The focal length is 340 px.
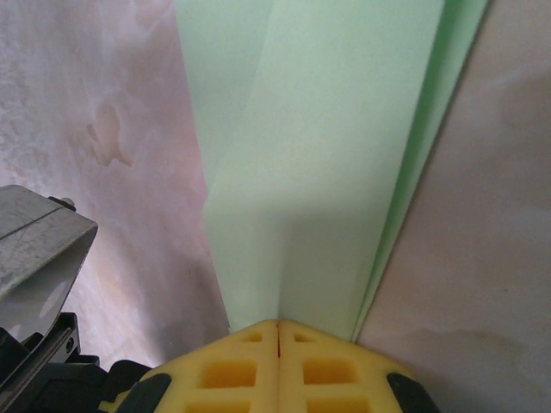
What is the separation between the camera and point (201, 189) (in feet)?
0.344

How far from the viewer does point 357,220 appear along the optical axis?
6.8cm

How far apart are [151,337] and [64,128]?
0.410 ft

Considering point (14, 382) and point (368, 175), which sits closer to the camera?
point (368, 175)

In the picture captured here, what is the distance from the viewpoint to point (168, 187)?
12.0 cm

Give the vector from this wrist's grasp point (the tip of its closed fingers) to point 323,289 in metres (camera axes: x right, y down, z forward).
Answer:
(0.010, -0.017, -0.014)

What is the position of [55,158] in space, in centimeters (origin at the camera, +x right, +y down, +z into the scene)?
(-14.2, -3.3, 21.7)

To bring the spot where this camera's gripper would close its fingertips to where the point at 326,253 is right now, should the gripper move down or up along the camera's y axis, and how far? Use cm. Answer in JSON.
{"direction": "up", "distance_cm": 2.6}

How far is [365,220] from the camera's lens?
6.7 cm

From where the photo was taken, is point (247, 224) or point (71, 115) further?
point (71, 115)

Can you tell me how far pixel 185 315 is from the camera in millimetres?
137

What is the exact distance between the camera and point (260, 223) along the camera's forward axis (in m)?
0.089

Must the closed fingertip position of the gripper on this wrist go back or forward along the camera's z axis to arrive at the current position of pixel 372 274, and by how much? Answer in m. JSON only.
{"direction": "back", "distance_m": 0.025}

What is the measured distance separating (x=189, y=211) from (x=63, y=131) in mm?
128

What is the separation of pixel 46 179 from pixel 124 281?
0.129 metres

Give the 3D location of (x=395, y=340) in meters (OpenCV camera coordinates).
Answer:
(0.024, 0.027, 0.069)

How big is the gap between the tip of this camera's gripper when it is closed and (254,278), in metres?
0.018

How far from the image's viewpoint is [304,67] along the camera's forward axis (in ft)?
0.221

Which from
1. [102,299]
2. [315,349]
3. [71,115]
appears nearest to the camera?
[315,349]

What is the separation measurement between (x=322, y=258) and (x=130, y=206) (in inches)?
4.10

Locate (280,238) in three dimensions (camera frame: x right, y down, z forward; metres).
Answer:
(0.001, 0.007, 0.085)

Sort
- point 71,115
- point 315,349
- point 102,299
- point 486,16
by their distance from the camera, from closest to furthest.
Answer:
point 486,16 → point 315,349 → point 71,115 → point 102,299

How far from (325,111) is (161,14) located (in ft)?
0.211

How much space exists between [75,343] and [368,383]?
0.132m

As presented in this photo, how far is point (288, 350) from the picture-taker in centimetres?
7.3

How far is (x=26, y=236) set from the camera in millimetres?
70

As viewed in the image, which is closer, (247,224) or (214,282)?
(247,224)
